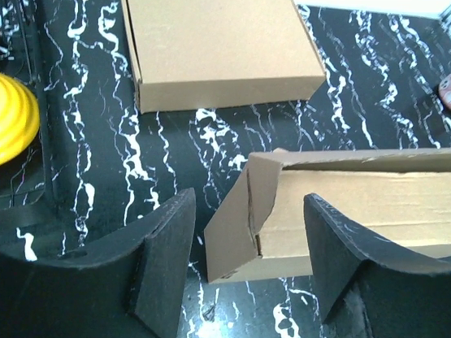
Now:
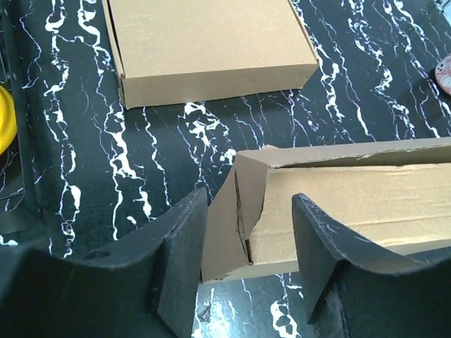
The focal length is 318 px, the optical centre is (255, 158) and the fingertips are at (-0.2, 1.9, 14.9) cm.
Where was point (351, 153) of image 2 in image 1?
[356, 156]
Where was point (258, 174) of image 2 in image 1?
[270, 172]
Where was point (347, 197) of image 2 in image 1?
[352, 200]
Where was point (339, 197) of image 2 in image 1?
[344, 200]
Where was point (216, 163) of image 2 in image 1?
[225, 168]
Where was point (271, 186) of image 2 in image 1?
[280, 186]
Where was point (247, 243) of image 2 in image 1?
[257, 238]
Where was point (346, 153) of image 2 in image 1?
[352, 156]
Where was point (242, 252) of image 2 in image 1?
[252, 246]
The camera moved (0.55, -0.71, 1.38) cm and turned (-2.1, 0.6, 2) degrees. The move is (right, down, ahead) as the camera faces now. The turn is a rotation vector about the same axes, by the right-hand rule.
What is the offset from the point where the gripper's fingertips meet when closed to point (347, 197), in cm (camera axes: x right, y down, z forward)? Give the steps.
Same point in image 1: (352, 200)
Lens distortion: small
With the camera's turn undone = (352, 200) rotated by (2.1, -0.6, -2) degrees = (349, 185)
Shift in y = 185 − 197 = -12 px
Pixels from centre = 185 − 158 = 27 px
Depth = (focal length × move down − pixels from centre × move ahead) ÷ shift = (318 × (-0.71) − 27 × 1.38) ÷ (-12) = (-225.78 − 37.26) ÷ (-12) = -263.04 ÷ (-12) = 21.9 cm
Right of the camera = (x − centre x) × depth ÷ focal length = (347 − 255) × 21.9 ÷ 318 = 6.3 cm
Down from the camera = (y − centre y) × depth ÷ focal length = (197 − 158) × 21.9 ÷ 318 = 2.7 cm
Offset = (right, down, depth) − fingertips = (6.3, 2.7, 21.9) − (-0.2, 1.9, 14.9) = (6.5, 0.8, 7.0) cm
Between the fingers? no
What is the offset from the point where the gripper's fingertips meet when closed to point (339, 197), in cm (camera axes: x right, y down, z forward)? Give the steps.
Same point in image 1: (344, 200)
Lens distortion: small
With the camera's turn undone = (344, 200) rotated by (2.1, -0.6, -2) degrees = (341, 185)
Shift in y = 185 − 197 = -12 px
Pixels from centre = 185 − 158 = 27 px
Depth = (focal length × move down − pixels from centre × move ahead) ÷ shift = (318 × (-0.71) − 27 × 1.38) ÷ (-12) = (-225.78 − 37.26) ÷ (-12) = -263.04 ÷ (-12) = 21.9 cm
Right of the camera = (x − centre x) × depth ÷ focal length = (339 − 255) × 21.9 ÷ 318 = 5.8 cm
Down from the camera = (y − centre y) × depth ÷ focal length = (197 − 158) × 21.9 ÷ 318 = 2.7 cm
Offset = (right, down, depth) − fingertips = (5.8, 2.7, 21.9) − (-0.2, 1.9, 14.9) = (6.0, 0.8, 7.0) cm
Between the fingers? no
